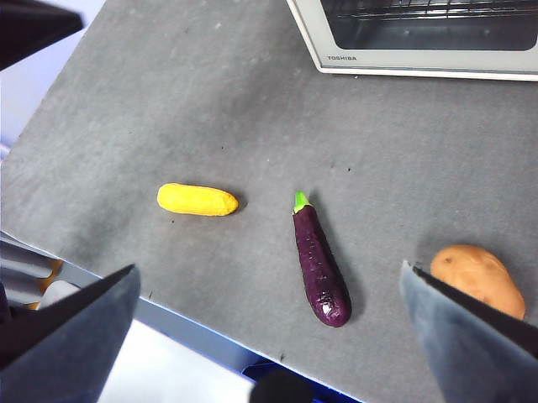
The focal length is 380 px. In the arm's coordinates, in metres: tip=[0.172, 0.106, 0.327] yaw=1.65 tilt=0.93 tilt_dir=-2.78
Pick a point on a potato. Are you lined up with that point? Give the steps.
Potato: at (478, 280)
Where the gripper would land if lowered straight down: (378, 365)
Error right in the picture: about 0.101 m
Error up in the picture: about 0.063 m
Picture right, in the arm's axes = (cos(yaw), sin(yaw)) = (cos(1.65), sin(1.65)) = (-0.079, 0.997)
Picture up, in the arm's axes = (-sin(yaw), cos(yaw)) = (-0.997, -0.079)
Move = error right * picture right + error up * picture up = 0.101 * (-0.079, 0.997) + 0.063 * (-0.997, -0.079) = (-0.071, 0.096) m
Target = tip + move = (0.172, 0.106) + (-0.071, 0.096) = (0.101, 0.202) m
Length of the move = sqrt((-0.071)^2 + 0.096^2) = 0.119 m
Lined up (within 0.02 m)? 0.119 >= 0.02, so no
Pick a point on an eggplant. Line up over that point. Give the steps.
Eggplant: at (319, 264)
Where the gripper would land if lowered straight down: (378, 365)
Error right in the picture: about -0.048 m
Error up in the picture: about 0.101 m
Picture right, in the arm's axes = (cos(yaw), sin(yaw)) = (cos(1.65), sin(1.65)) = (-0.079, 0.997)
Picture up, in the arm's axes = (-sin(yaw), cos(yaw)) = (-0.997, -0.079)
Move = error right * picture right + error up * picture up = -0.048 * (-0.079, 0.997) + 0.101 * (-0.997, -0.079) = (-0.097, -0.056) m
Target = tip + move = (0.172, 0.106) + (-0.097, -0.056) = (0.075, 0.050) m
Length of the move = sqrt((-0.097)^2 + (-0.056)^2) = 0.112 m
Lined up already (within 0.02 m)? 0.112 >= 0.02, so no
